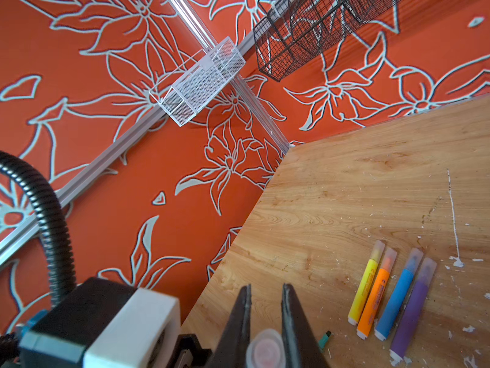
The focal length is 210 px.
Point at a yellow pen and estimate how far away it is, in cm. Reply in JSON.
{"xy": [364, 286], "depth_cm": 32.7}
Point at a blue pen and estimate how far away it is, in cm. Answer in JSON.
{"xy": [399, 294], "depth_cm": 29.3}
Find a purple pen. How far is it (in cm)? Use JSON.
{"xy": [407, 326], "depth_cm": 26.5}
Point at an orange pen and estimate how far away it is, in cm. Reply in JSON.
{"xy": [366, 321], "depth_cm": 29.6}
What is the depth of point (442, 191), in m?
0.359
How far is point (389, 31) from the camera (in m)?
0.466
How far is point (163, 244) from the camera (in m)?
0.607
